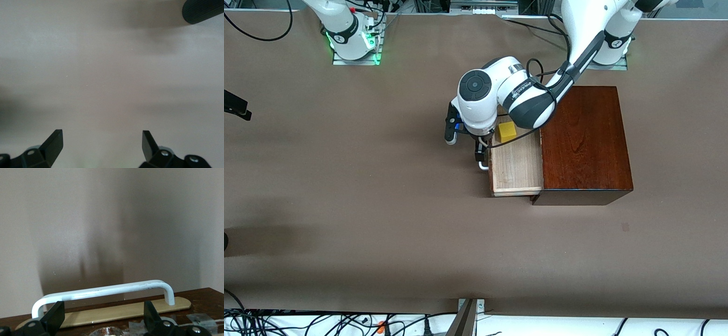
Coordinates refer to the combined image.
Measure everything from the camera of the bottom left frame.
Input: What's the depth of the white U-shaped bar handle at (104,291) in this frame? Give it in centimetres.
Output: About 15.8 cm
Input: Calculate the tool-frame translation, excluding approach, that aligns the gripper with the white U-shaped bar handle at (104,291). Give it in centimetres.
Output: 0.1 cm to the right; 1.8 cm up
